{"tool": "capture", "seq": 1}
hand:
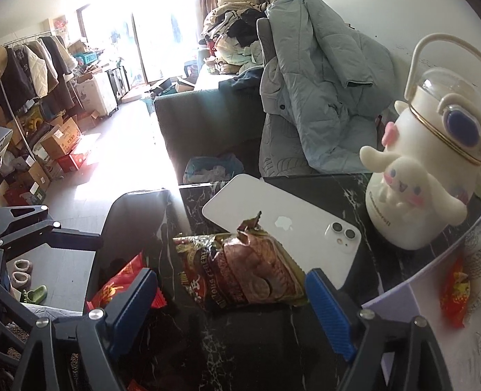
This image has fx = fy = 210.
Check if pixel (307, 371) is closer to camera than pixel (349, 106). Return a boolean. True
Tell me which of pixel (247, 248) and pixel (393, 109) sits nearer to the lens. pixel (247, 248)
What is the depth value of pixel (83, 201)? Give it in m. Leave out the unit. 1.310
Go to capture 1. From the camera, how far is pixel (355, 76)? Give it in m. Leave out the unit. 0.500
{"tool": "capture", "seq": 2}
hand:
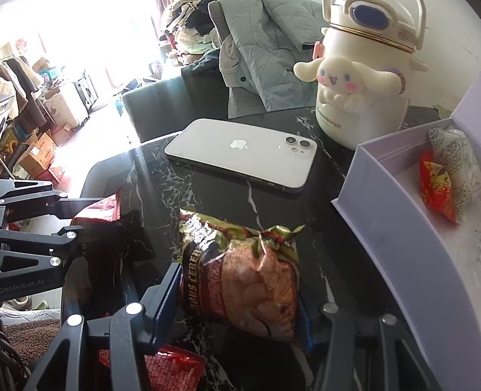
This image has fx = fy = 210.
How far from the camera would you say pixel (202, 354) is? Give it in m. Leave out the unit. 0.098
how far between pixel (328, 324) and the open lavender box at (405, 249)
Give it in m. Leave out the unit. 0.070
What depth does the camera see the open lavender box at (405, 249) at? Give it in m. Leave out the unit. 0.092
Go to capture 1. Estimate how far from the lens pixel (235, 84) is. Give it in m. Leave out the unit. 0.791
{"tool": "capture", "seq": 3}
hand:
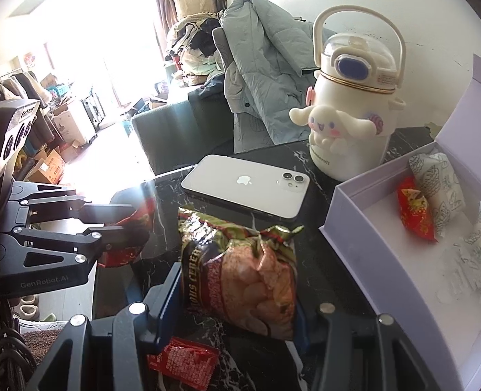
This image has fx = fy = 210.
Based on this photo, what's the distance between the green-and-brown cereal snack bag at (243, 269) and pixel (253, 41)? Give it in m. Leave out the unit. 0.739
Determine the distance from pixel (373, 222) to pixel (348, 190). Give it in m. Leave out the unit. 0.062
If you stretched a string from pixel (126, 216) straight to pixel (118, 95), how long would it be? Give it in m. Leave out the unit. 3.935
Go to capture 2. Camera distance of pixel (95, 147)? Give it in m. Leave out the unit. 1.736
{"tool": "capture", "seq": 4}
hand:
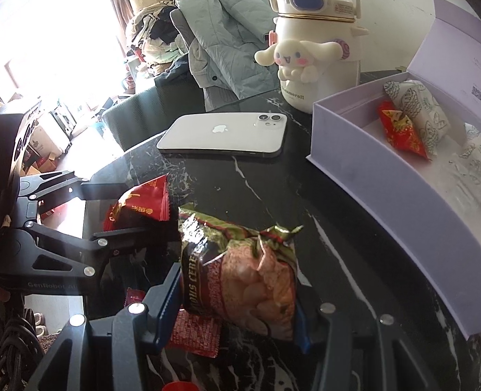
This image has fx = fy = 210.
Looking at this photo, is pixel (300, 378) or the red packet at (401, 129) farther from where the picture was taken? red packet at (401, 129)
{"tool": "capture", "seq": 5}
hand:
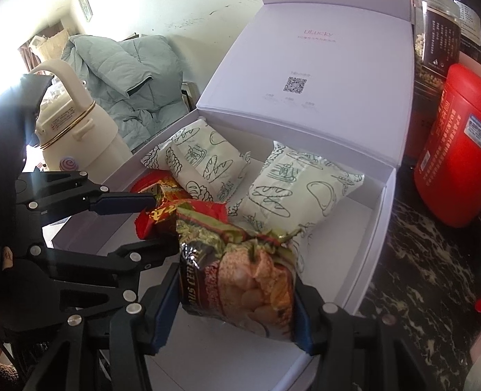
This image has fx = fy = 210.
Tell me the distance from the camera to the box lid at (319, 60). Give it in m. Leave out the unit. 0.174
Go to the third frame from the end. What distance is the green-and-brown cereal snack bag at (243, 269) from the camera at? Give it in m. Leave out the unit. 0.080
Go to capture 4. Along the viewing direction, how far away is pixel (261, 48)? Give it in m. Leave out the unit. 0.634
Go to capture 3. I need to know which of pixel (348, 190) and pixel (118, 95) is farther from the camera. pixel (118, 95)
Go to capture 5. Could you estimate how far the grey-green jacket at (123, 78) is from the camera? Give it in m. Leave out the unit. 0.559
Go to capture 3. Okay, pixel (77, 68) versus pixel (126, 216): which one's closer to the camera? pixel (126, 216)
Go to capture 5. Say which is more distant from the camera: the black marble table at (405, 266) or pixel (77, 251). pixel (77, 251)
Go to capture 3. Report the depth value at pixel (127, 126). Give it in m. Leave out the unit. 2.091
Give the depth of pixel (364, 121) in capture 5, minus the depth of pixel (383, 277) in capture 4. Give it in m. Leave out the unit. 0.035
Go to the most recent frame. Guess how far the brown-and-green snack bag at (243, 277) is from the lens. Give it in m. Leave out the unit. 0.079
